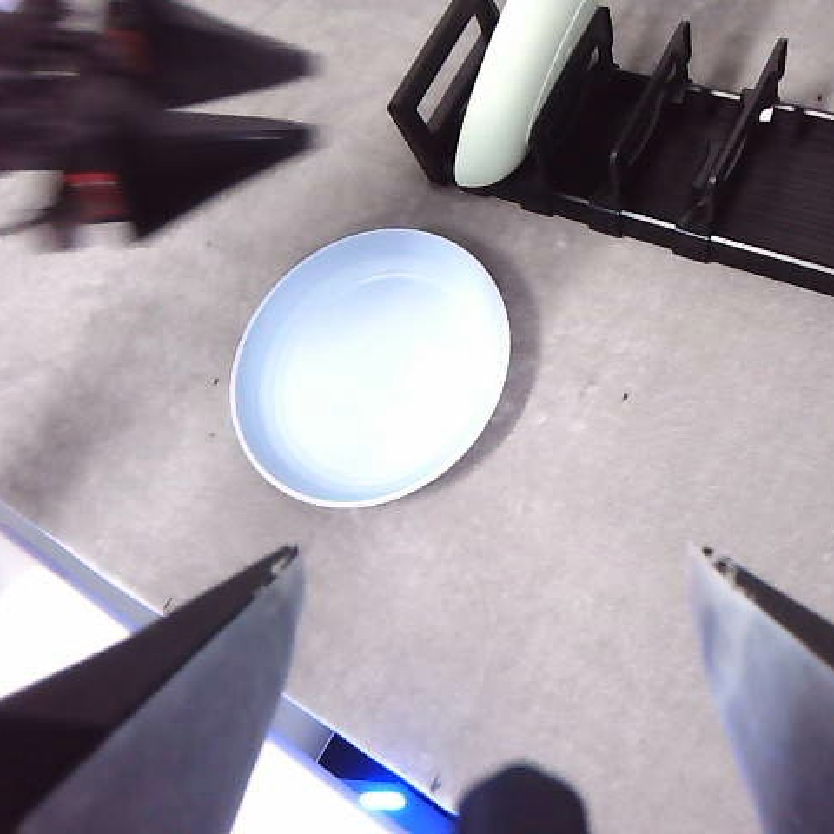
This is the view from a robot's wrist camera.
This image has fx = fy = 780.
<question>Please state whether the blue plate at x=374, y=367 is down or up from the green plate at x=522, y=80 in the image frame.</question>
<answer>down</answer>
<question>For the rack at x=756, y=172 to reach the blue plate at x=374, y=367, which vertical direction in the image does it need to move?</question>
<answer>down</answer>
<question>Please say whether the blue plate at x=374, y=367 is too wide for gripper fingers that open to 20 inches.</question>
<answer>no</answer>
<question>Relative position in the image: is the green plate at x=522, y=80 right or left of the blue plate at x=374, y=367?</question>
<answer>right</answer>
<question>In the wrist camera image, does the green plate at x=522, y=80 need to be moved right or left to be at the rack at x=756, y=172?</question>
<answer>right</answer>
